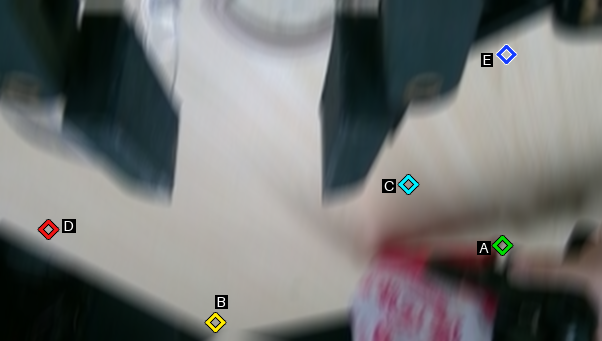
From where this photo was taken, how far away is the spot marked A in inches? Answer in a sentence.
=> It's 19.0 inches away.
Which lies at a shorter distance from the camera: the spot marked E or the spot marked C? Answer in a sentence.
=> The spot marked E is nearer.
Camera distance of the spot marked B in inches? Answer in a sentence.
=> Its depth is about 26.1 inches.
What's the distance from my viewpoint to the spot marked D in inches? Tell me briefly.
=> Estimated at 18.9 inches.
